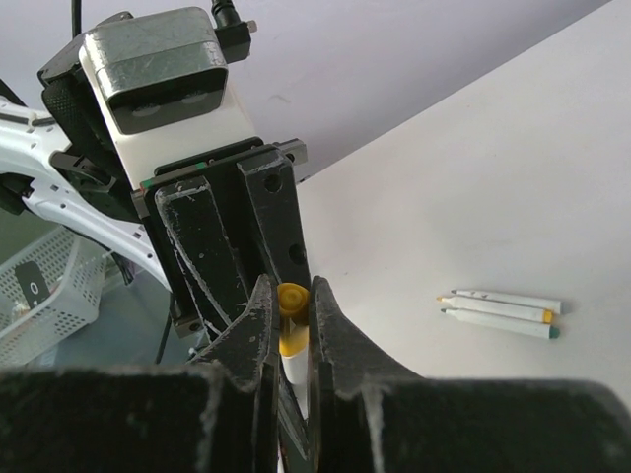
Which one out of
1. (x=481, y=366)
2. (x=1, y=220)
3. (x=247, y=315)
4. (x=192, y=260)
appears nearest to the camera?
(x=247, y=315)

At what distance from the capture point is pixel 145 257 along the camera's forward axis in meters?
0.462

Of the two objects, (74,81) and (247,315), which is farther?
(74,81)

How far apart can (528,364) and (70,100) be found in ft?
1.319

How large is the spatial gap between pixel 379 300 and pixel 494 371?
0.483ft

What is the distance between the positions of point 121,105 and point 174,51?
0.027 m

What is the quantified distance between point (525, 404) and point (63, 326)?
83.3cm

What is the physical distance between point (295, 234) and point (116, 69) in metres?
0.091

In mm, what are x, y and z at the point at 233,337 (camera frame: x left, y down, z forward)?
(18, 22, 92)

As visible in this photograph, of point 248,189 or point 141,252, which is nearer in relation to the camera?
point 248,189

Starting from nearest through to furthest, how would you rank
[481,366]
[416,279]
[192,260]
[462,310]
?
[192,260], [481,366], [462,310], [416,279]

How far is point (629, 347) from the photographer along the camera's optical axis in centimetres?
35.5

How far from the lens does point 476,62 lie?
2.341 feet

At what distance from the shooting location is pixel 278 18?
0.604m

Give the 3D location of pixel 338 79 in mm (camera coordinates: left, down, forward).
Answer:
(-37, -253, 685)

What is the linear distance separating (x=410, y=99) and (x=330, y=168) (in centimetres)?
19.4

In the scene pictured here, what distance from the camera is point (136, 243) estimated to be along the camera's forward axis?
46.0cm

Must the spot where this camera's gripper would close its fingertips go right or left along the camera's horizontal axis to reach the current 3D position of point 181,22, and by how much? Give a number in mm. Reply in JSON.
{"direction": "left", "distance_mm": 39}

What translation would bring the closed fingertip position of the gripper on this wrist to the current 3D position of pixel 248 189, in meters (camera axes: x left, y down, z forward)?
(0.021, -0.036, 0.024)

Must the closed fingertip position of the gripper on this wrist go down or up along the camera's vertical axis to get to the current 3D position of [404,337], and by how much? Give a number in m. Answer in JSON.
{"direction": "down", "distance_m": 0.090}

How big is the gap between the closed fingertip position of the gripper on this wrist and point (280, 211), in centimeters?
4.2

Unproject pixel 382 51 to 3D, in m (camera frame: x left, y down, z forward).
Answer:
(-0.104, -0.290, 0.669)

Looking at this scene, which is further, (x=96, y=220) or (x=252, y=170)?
(x=96, y=220)

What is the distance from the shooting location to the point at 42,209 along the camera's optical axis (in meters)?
0.455

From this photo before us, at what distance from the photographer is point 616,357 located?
0.355 meters

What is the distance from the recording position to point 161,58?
138 millimetres

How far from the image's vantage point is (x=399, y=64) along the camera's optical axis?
2.264 feet
